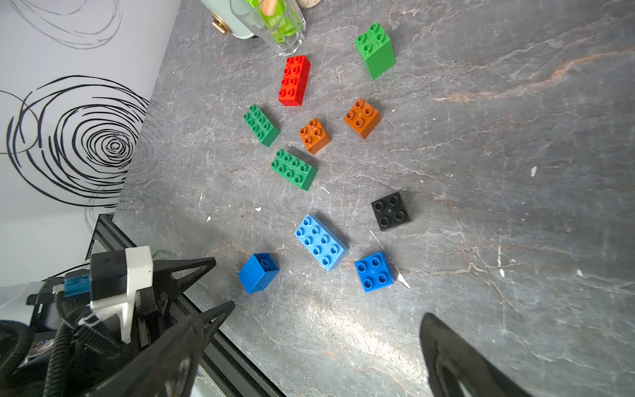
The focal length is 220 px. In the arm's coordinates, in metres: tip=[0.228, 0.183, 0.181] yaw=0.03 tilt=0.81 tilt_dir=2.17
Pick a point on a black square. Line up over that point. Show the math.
Black square: pixel (389, 208)
Where the gripper would land: (386, 279)
Error right in the picture ≈ 0.007 m
Error up in the picture ≈ 0.068 m
Picture right, in the arm's axes = (cos(yaw), sin(yaw)) = (cos(0.03), sin(0.03)) = (1.000, 0.030)
Picture up, in the arm's axes = (-sin(yaw), cos(yaw)) = (-0.030, 1.000)
Move = error right * picture right + error up * picture up = 0.007 * (1.000, 0.030) + 0.068 * (-0.030, 1.000) = (0.005, 0.068) m
New position = tip + move = (0.228, 0.183) + (0.005, 0.068) = (0.233, 0.251) m
Distance to move = sqrt(0.005^2 + 0.068^2) = 0.068 m
Lined up before moving (within 0.02 m)? 0.068 >= 0.02, so no
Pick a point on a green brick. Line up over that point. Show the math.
Green brick: pixel (296, 171)
Where the gripper would land: (386, 279)
Error right in the picture ≈ -0.110 m
Error up in the picture ≈ 0.122 m
Picture right, in the arm's axes = (cos(yaw), sin(yaw)) = (cos(0.03), sin(0.03)) = (1.000, 0.030)
Picture up, in the arm's axes = (-sin(yaw), cos(yaw)) = (-0.030, 1.000)
Move = error right * picture right + error up * picture up = -0.110 * (1.000, 0.030) + 0.122 * (-0.030, 1.000) = (-0.114, 0.119) m
New position = tip + move = (0.228, 0.183) + (-0.114, 0.119) = (0.114, 0.302) m
Distance to move = sqrt((-0.114)^2 + 0.119^2) = 0.165 m
Lined up before moving (within 0.02 m)? 0.165 >= 0.02, so no
